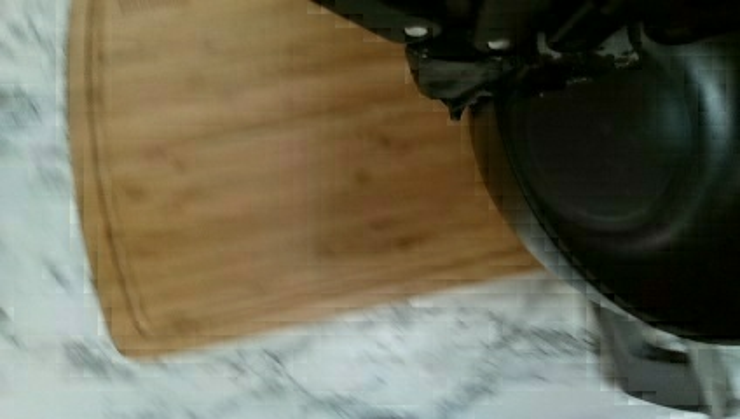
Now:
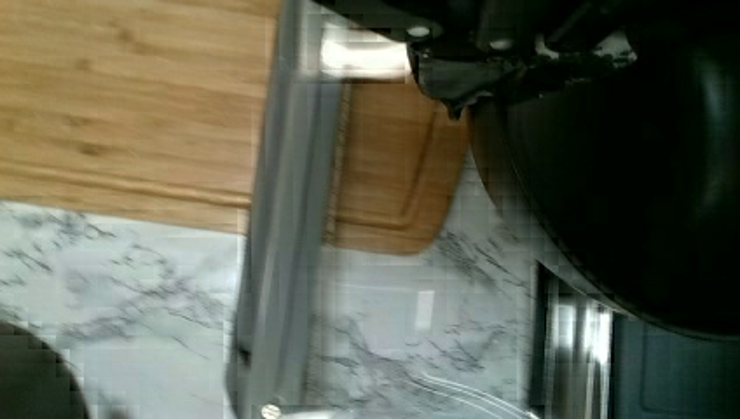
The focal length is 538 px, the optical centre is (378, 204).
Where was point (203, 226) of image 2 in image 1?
[520, 270]
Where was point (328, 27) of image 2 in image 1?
hidden
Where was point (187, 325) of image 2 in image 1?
[537, 361]
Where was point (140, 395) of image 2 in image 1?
out of view
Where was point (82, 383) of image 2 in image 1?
out of view
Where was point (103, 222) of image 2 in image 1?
[427, 301]
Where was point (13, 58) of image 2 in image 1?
[302, 193]
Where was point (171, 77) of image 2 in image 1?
[439, 158]
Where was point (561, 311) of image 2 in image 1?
out of view
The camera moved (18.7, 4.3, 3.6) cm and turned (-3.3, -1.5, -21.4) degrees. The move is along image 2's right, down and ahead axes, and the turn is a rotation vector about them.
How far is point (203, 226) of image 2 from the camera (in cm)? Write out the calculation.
Match in image 1: (520, 270)
Lens distortion: small
Without the rotation = (520, 270) rotated by (3.3, 1.5, 21.4) degrees = (505, 289)
Parallax in x = 505 - 203 = 302 px
Pixels from centre = 505 - 378 = 127 px
Depth = (focal length * move right - pixels from centre * move ahead) / parallax = (538 * 18.7 - 127 * 3.6) / 302 = (10060.6 - 457.2) / 302 = 9603.4 / 302 = 31.8 cm
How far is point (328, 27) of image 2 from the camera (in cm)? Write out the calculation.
Match in image 1: hidden, so can't triangulate
Depth by eye ≈ 27.1 cm
